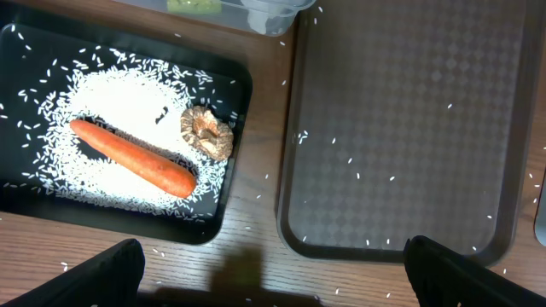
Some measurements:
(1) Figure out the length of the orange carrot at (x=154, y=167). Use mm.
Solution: 138 millimeters
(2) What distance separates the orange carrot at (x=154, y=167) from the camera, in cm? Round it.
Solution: 28 centimeters
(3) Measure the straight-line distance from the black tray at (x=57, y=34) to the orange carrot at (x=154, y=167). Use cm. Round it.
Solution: 17 centimeters
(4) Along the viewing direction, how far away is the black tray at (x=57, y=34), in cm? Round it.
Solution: 28 centimeters
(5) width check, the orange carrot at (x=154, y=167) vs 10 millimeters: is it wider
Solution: yes
